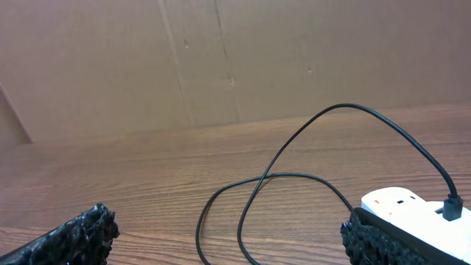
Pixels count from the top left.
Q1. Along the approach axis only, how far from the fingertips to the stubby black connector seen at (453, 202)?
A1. 10.2 cm

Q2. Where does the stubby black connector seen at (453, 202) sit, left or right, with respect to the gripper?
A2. right

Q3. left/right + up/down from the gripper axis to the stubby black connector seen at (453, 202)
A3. 20.4 cm right, then 8.0 cm down

